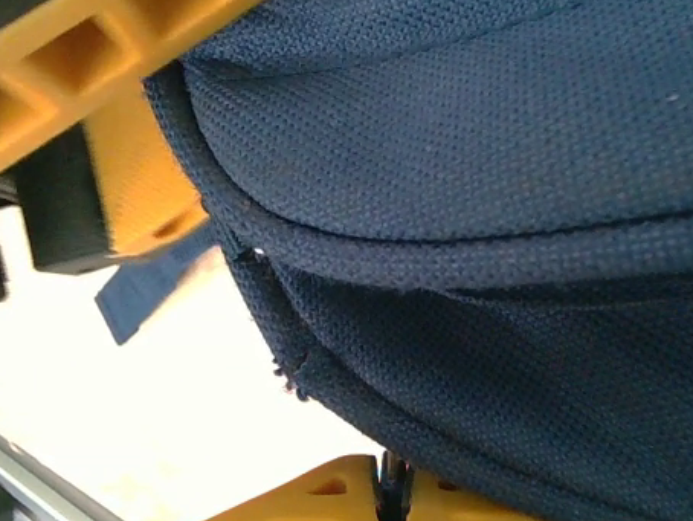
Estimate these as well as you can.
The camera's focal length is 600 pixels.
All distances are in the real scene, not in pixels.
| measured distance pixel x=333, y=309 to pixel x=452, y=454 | 0.8 in |
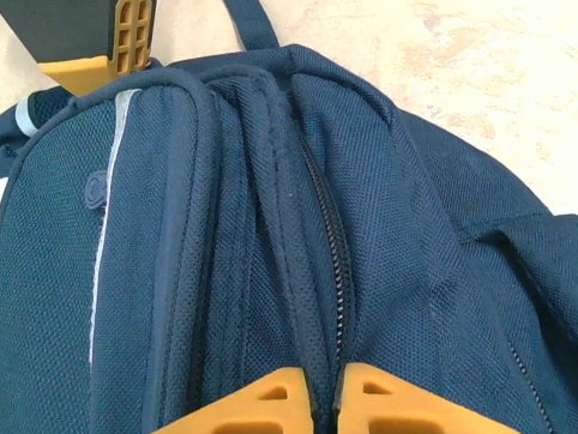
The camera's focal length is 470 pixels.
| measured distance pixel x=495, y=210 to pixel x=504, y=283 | 1.1 in |
